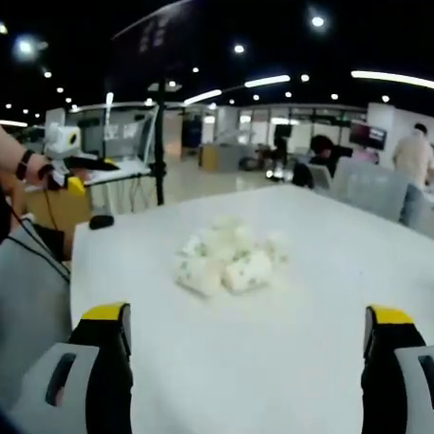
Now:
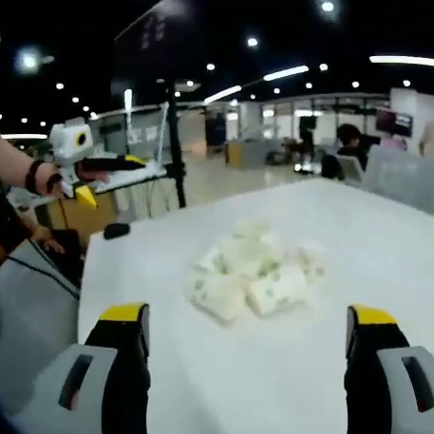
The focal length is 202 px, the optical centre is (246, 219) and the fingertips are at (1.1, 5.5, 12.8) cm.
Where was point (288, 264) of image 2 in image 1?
[257, 251]
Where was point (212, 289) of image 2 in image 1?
[195, 269]
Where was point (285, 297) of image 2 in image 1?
[254, 278]
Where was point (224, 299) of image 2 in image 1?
[204, 278]
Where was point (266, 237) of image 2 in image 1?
[240, 231]
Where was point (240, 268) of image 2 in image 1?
[218, 253]
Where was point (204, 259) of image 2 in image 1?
[186, 246]
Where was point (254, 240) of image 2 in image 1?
[230, 233]
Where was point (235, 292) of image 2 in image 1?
[214, 273]
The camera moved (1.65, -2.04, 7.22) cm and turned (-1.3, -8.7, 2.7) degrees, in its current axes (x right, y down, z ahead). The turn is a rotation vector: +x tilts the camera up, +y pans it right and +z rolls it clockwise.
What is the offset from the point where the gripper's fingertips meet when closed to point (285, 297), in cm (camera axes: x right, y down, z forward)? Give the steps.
Same point in image 1: (254, 278)
Lens distortion: too large to triangulate
Depth by eye ≈ 28.4 cm
Right of the camera ≈ 5.9 cm
Down from the camera ≈ 11.9 cm
Offset = (right, down, depth) - fingertips = (5.9, 11.9, 28.4) - (1.1, 5.5, 12.8) = (4.8, 6.4, 15.6) cm
If I closed now, would that point be between the fingertips? no
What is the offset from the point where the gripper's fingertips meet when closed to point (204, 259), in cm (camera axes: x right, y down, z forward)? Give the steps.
Same point in image 1: (186, 246)
Lens distortion: small
Without the rotation = (186, 246) rotated by (1.3, 8.7, -2.7) degrees = (219, 243)
Disparity in y = 243 - 259 = -16 px
Pixels from centre = 243 - 219 = 24 px
Depth = (focal length * move down - pixels from centre * move ahead) / disparity = (202 * (-2.04) - 24 * 7.22) / (-16) = (-412.08 - 173.28) / (-16) = -585.36 / (-16) = 36.6 cm
Right of the camera ≈ -7.8 cm
Down from the camera ≈ 7.6 cm
Offset = (right, down, depth) - fingertips = (-7.8, 7.6, 36.6) - (1.1, 5.5, 12.8) = (-8.9, 2.1, 23.8) cm
If I closed now, would that point be between the fingertips? no
